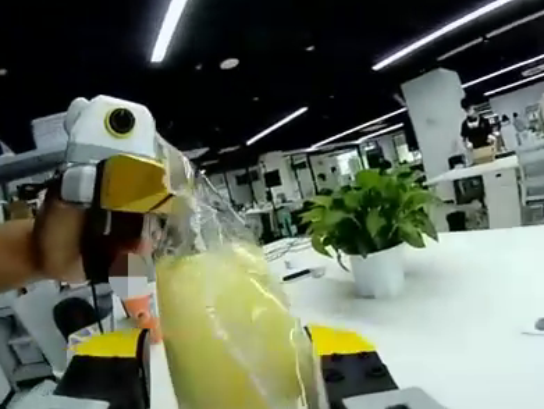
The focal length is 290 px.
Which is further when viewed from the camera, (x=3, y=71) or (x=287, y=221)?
(x=287, y=221)

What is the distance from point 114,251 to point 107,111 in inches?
4.40

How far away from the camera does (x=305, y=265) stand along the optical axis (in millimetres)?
1186

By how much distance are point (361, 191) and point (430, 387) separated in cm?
44.0

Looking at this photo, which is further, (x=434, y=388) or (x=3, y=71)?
(x=3, y=71)

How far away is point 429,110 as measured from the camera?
4.497 meters

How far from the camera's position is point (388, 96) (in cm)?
522.6

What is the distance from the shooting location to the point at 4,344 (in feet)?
4.808

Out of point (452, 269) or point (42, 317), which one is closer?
point (452, 269)

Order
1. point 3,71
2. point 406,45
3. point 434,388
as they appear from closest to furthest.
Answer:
point 434,388
point 3,71
point 406,45

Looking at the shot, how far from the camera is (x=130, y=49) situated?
2423 millimetres

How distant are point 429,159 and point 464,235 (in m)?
4.409

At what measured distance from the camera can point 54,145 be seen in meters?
1.745

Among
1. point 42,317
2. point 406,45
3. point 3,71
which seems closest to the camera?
point 42,317

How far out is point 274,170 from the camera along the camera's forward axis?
18.883 ft

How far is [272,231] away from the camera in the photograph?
5.366 metres

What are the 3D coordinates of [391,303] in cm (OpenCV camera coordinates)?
(29.6, 23.7, 64.1)

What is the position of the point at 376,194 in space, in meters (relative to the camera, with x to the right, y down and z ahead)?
(0.240, -0.023, 0.642)

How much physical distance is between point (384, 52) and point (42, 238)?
15.518ft

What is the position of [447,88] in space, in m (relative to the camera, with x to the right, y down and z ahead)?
(3.138, -1.955, 4.161)

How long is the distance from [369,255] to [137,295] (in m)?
0.591

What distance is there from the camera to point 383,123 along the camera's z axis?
5.430 m

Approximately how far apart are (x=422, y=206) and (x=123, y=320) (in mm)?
1024
